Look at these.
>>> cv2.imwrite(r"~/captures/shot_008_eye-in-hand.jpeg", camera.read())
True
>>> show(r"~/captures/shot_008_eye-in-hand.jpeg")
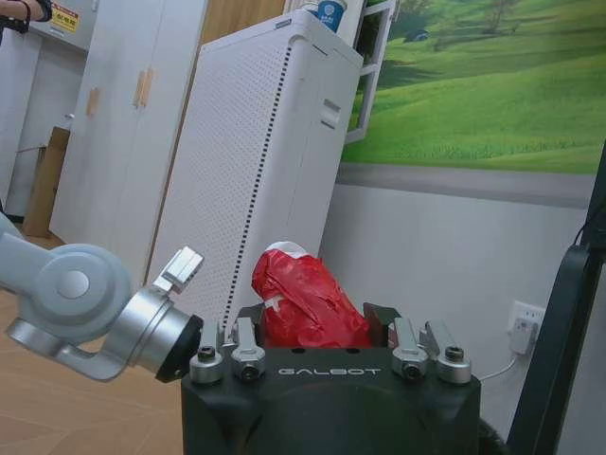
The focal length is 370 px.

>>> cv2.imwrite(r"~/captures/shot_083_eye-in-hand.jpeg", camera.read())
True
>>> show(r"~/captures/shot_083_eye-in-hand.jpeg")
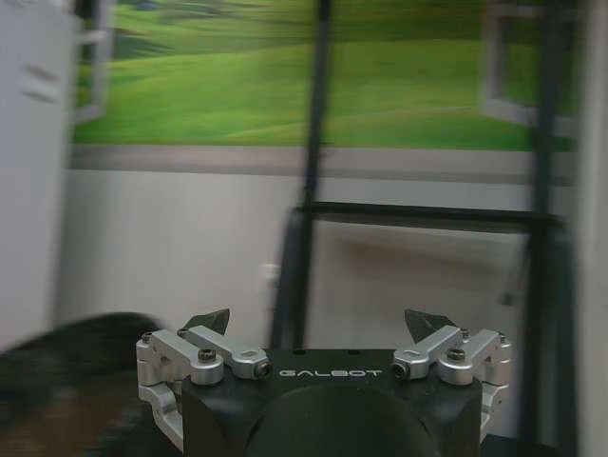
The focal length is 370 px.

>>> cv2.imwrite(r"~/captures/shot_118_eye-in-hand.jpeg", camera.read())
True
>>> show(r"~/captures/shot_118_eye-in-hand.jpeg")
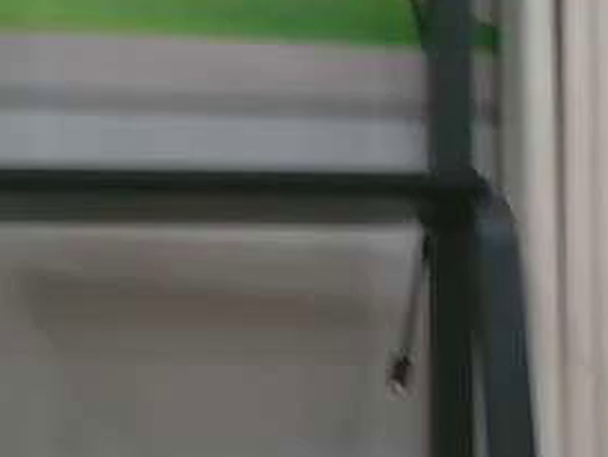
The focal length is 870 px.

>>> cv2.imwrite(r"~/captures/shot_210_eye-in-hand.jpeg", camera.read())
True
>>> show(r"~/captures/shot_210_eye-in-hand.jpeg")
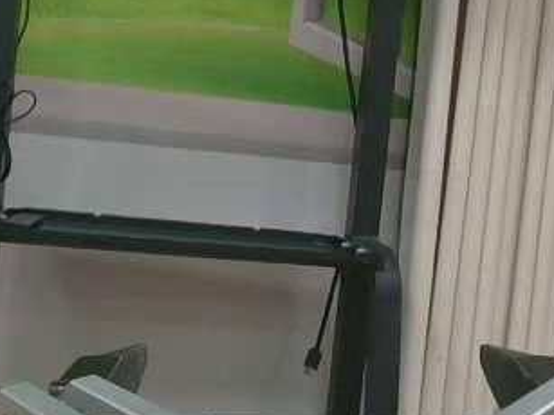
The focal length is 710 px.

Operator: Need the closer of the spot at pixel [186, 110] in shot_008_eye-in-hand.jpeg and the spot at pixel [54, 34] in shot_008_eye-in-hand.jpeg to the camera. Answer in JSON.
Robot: {"answer": "spot at pixel [186, 110] in shot_008_eye-in-hand.jpeg"}
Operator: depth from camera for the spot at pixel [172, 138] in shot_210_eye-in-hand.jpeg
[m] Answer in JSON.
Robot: {"answer_m": 1.09}
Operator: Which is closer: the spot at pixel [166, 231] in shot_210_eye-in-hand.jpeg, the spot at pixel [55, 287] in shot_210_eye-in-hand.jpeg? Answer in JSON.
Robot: {"answer": "spot at pixel [166, 231] in shot_210_eye-in-hand.jpeg"}
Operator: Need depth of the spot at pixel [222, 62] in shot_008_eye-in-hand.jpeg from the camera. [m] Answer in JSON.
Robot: {"answer_m": 1.22}
